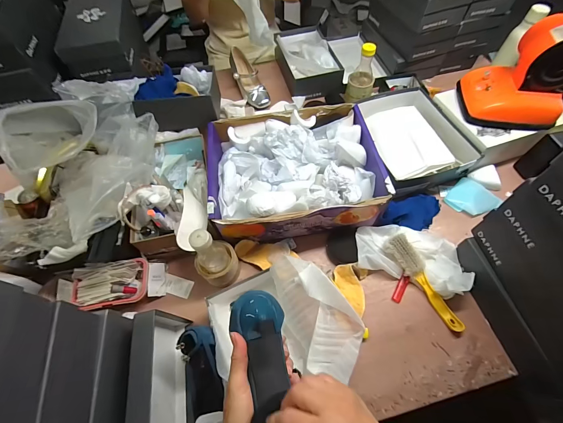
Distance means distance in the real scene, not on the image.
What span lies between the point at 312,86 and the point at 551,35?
1.922 feet

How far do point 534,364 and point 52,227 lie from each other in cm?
100.7

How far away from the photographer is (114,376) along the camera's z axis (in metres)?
0.43

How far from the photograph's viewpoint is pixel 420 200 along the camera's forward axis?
699mm

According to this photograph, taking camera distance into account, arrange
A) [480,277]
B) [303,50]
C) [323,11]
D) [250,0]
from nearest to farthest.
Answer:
1. [480,277]
2. [250,0]
3. [303,50]
4. [323,11]

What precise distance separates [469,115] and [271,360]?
2.541 ft

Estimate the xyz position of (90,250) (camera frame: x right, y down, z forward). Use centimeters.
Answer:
(-39.5, 8.1, 56.2)

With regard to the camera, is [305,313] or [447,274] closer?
[305,313]

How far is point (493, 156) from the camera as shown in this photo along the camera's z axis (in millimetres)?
718

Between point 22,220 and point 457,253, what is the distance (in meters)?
0.99

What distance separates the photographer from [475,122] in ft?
2.36

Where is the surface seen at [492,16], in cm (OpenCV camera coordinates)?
(65.3, -60.2, 84.2)

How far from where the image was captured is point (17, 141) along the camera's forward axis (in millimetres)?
501

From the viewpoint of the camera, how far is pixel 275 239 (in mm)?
667

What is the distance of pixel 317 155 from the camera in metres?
0.70

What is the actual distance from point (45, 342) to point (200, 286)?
335 mm

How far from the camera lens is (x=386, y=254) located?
65.0 centimetres

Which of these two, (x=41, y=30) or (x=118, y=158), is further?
(x=41, y=30)

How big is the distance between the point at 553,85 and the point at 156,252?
3.300 ft

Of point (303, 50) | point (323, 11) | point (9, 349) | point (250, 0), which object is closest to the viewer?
point (9, 349)

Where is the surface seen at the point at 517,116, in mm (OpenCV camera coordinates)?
(586, -235, 675)

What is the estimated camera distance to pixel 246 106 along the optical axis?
37.25 inches
